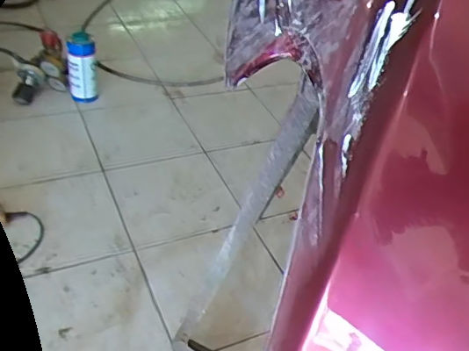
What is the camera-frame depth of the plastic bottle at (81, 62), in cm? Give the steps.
Edge pixels: (80, 31), (84, 102)
Actual size parallel to the image plane ≈ 21.7 cm
Apparent size = √((84 - 80)² + (102 - 31)²) = 71 px
Focal length ≈ 500 px
Distance from the camera = focal length × actual size / apparent size = 500 × 21.7 / 71 = 152.8 cm
